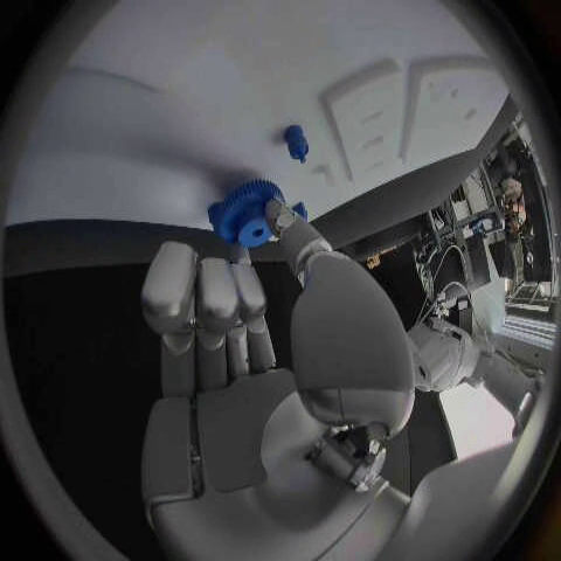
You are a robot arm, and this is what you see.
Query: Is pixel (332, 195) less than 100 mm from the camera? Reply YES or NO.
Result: NO
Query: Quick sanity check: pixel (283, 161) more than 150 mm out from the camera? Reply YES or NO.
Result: NO
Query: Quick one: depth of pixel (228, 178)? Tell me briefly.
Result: Pixel (228, 178) sits about 116 mm away.
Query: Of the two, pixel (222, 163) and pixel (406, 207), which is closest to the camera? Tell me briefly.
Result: Pixel (222, 163).
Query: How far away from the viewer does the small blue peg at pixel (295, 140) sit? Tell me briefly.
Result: 86 mm from the camera.
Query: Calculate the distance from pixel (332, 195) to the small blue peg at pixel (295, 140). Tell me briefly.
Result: Somewhere around 118 mm.
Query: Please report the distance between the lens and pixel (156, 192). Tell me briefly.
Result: Estimated at 96 mm.
